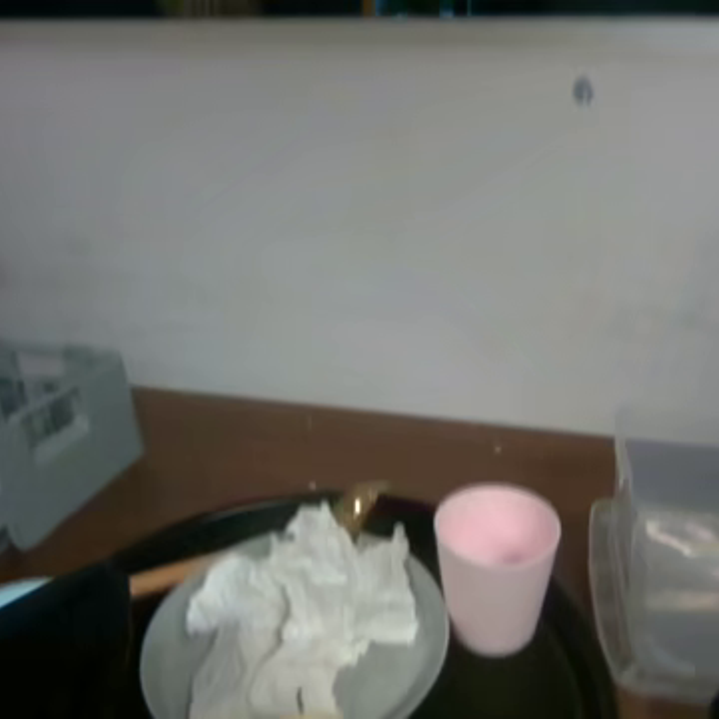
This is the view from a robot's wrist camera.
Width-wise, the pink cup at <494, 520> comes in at 6.3 cm.
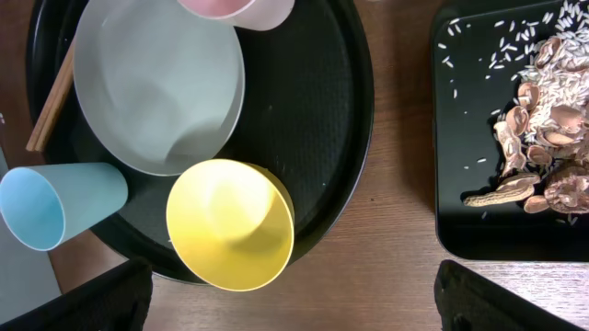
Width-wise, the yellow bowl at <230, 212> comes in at 11.5 cm.
